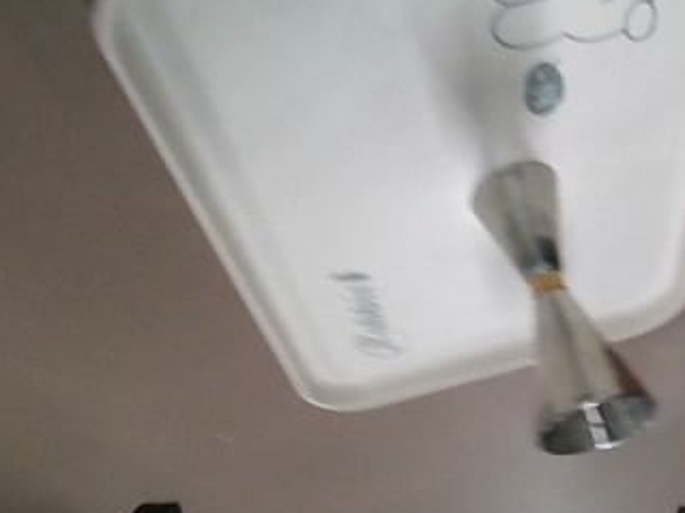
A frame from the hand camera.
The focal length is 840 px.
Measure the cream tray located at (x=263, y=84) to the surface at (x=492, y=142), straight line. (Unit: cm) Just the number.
9.8
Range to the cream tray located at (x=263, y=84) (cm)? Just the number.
29.4
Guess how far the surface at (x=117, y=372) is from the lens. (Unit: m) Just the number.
0.433
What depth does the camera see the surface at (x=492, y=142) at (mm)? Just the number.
335
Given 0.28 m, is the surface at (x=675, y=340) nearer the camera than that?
no
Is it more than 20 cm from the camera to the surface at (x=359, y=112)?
yes
